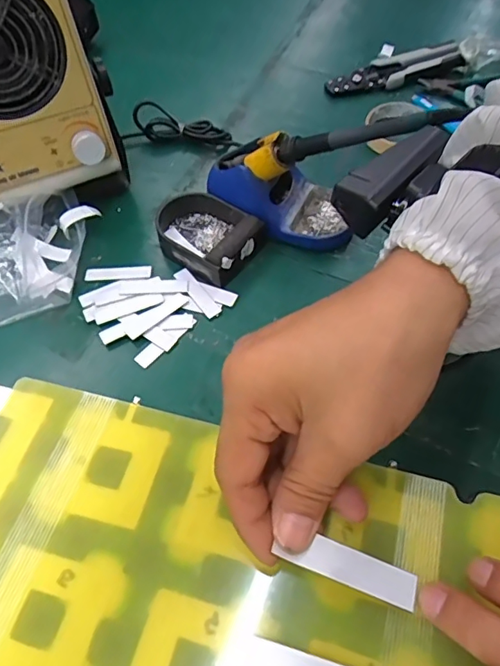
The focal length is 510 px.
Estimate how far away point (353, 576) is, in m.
0.22
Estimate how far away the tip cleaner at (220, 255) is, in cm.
51.3
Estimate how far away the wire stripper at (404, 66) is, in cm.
67.2
